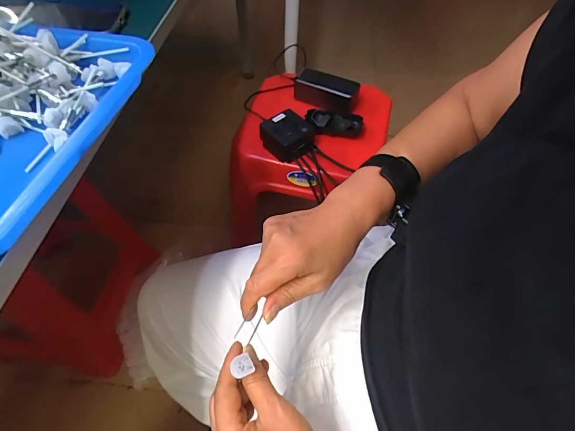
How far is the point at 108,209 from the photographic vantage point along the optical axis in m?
0.999

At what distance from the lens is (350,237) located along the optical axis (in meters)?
0.322

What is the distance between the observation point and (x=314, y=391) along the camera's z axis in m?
0.354

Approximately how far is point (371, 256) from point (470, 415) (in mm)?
241

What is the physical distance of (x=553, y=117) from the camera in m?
0.244

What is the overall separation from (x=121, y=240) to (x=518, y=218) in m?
1.046

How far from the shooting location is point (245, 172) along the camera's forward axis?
66.9cm

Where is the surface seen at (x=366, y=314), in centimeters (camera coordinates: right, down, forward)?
(8.0, 10.0, 34.9)

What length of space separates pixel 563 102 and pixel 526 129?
0.027m

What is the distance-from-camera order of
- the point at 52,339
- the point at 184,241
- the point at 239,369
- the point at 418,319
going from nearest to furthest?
the point at 418,319, the point at 239,369, the point at 52,339, the point at 184,241

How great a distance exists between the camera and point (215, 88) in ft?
4.713

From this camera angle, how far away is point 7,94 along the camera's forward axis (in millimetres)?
291

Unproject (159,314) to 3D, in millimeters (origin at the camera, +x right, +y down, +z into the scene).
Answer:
(-184, 142, 497)

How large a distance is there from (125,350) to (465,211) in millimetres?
864

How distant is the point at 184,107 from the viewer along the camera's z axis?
1.405m

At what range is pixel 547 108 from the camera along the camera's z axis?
25.4 cm

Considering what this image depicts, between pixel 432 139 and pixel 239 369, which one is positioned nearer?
pixel 239 369

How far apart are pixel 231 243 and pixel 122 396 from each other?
507 mm

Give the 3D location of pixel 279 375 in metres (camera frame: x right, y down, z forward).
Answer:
(-0.010, 0.200, 0.433)

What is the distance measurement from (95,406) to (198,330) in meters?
0.582

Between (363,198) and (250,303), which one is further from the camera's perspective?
(363,198)

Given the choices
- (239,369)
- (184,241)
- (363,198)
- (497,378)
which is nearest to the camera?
(497,378)

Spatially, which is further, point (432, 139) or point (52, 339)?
point (52, 339)
